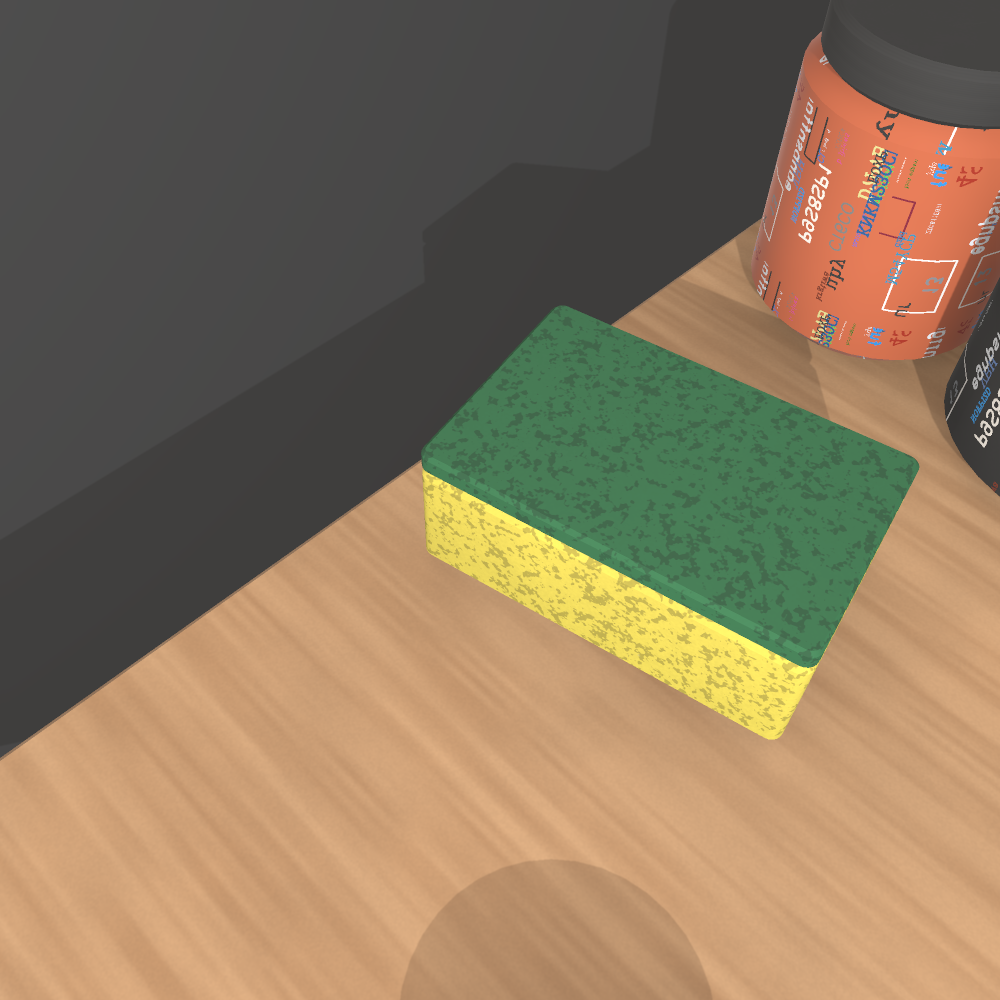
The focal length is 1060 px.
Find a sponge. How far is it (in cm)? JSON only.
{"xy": [662, 512], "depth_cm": 23.5}
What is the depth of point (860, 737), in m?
0.245
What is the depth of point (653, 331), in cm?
33.0
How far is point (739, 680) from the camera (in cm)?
23.2
